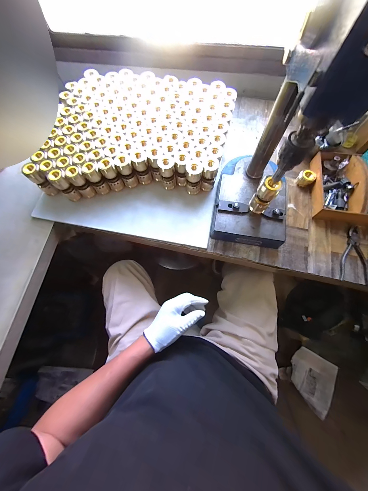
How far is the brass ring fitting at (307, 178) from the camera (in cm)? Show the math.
Endpoints: (296, 179), (316, 179)
Actual size: about 5.7 cm
Size in pixels = 316 - 296 = 20 px
Focal length: about 190 px
Distance = focal length * actual size / size in pixels = 190 * 5.7 / 20 = 54.1 cm
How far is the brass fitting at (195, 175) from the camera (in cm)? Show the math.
Endpoints: (194, 160), (194, 194)
Actual size: about 9.2 cm
Size in pixels = 194 - 160 = 34 px
Distance = focal length * actual size / size in pixels = 190 * 9.2 / 34 = 51.4 cm
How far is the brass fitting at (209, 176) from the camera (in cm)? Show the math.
Endpoints: (210, 156), (209, 191)
Actual size: about 9.4 cm
Size in pixels = sqrt((210 - 209)^2 + (191 - 156)^2) = 35 px
Distance = focal length * actual size / size in pixels = 190 * 9.4 / 35 = 51.0 cm
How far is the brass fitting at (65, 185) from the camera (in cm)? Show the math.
Endpoints: (50, 171), (75, 201)
Actual size: about 10.5 cm
Size in pixels = sqrt((75 - 50)^2 + (201 - 171)^2) = 39 px
Distance = focal length * actual size / size in pixels = 190 * 10.5 / 39 = 51.2 cm
